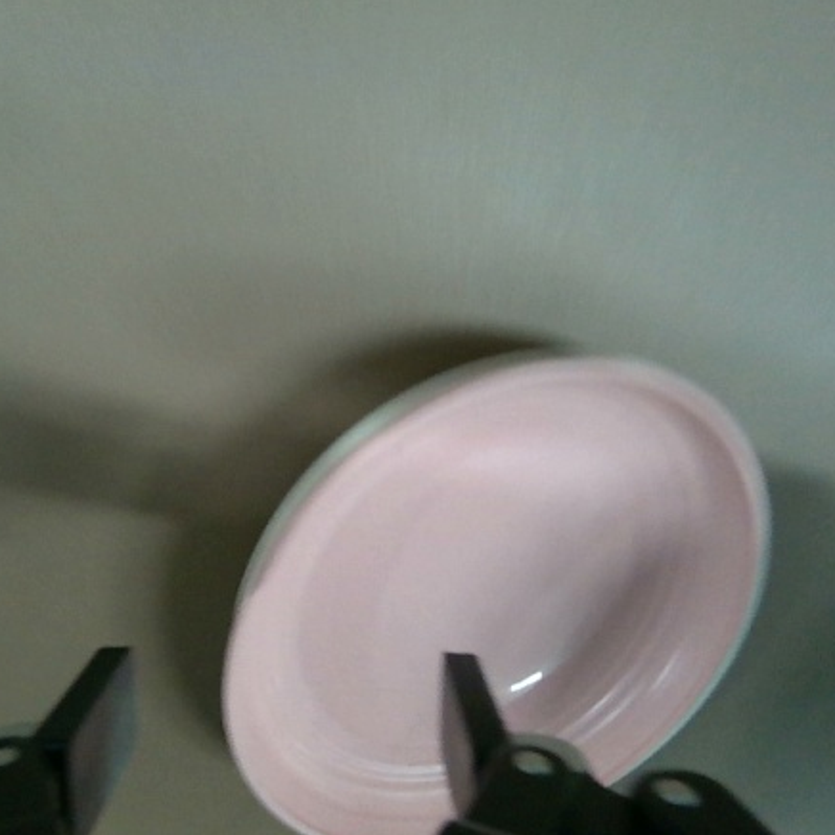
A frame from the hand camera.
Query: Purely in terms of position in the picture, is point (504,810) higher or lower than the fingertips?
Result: lower
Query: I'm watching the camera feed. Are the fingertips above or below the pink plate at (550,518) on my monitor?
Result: below
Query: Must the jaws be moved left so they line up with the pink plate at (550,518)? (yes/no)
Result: no
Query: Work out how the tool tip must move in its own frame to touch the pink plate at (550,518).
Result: 8.6 cm right, 2.3 cm up, 9.8 cm forward
